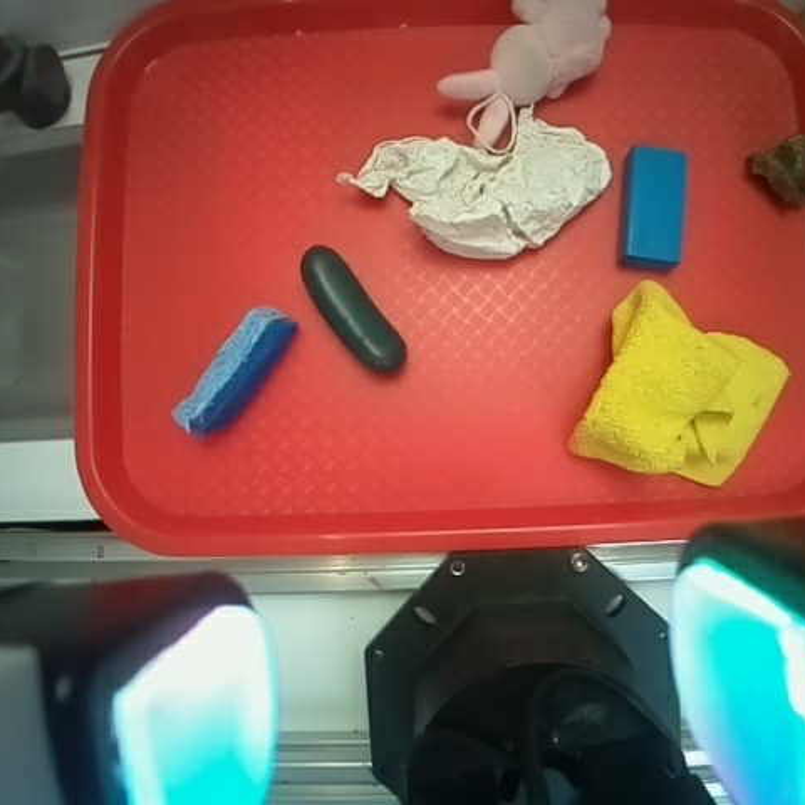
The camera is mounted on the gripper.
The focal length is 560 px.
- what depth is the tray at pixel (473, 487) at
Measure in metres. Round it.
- 0.29 metres.
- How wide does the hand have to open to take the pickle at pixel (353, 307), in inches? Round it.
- 1 inch.
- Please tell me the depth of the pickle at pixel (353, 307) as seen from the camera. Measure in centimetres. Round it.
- 27 centimetres.
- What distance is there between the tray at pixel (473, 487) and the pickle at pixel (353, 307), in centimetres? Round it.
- 11 centimetres.
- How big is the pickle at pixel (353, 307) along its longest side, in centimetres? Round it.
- 8 centimetres.
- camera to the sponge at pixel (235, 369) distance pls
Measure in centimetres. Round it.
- 26 centimetres.
